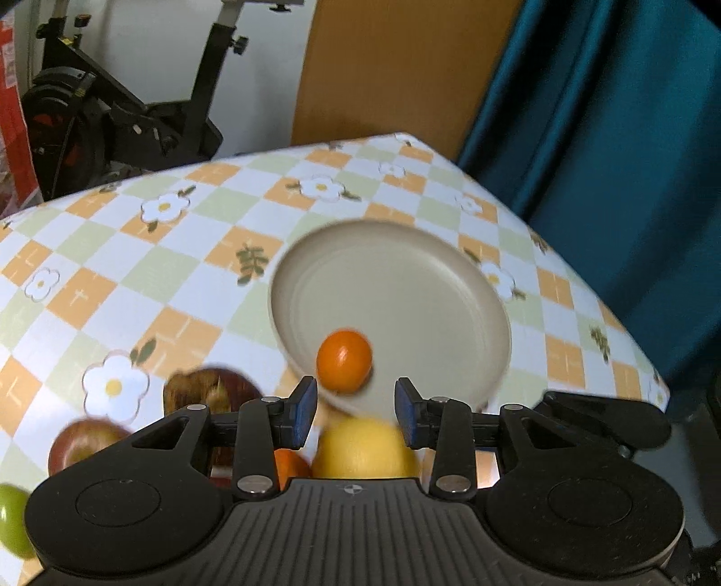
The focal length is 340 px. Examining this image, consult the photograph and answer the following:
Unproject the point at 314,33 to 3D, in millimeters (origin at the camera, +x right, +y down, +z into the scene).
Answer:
(-56, -415, 395)

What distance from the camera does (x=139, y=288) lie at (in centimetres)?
24.0

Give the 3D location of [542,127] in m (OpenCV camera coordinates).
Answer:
(0.335, -0.309, 0.464)

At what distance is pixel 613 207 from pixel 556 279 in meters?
0.15

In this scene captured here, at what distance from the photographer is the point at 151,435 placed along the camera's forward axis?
2.92 inches

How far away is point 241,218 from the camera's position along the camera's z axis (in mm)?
317

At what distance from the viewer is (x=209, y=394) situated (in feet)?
0.49

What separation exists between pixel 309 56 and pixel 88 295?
18.17 inches

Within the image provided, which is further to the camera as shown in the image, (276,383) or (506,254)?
(506,254)

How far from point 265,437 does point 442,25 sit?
58.7cm

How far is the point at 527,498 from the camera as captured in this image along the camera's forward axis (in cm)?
5.2

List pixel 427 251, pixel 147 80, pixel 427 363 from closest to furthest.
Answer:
pixel 427 363, pixel 427 251, pixel 147 80

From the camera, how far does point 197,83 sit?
0.67 m

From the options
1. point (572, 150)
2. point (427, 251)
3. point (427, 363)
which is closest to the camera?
point (427, 363)

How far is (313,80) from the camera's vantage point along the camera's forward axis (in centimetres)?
46.1

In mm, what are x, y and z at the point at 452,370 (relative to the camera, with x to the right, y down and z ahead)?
(78, 51, 250)

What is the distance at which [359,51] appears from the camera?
425 mm

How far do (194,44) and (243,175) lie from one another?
884 mm

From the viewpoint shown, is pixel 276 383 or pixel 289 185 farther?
pixel 289 185

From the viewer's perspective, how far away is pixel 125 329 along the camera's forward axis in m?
0.22

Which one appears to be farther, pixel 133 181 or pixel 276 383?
pixel 133 181

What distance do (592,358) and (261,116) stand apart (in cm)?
118.1

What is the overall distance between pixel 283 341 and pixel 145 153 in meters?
0.92
